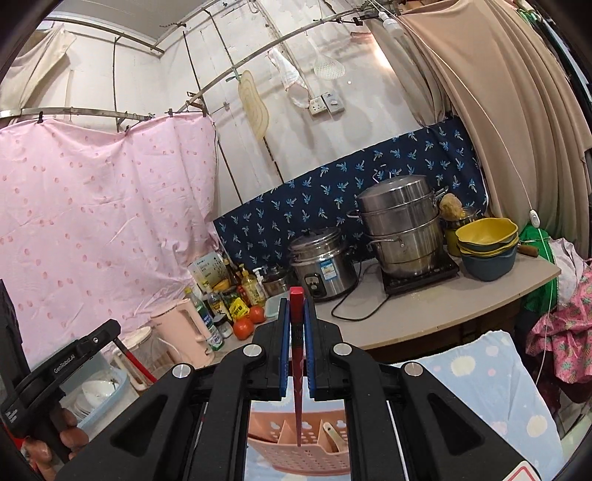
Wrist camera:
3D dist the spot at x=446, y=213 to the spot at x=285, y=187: 75 centimetres
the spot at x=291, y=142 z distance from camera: 115 centimetres
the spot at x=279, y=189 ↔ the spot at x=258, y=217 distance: 19 centimetres
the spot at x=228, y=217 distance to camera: 126 centimetres
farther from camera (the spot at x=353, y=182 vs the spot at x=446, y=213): the spot at x=353, y=182
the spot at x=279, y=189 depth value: 112 centimetres
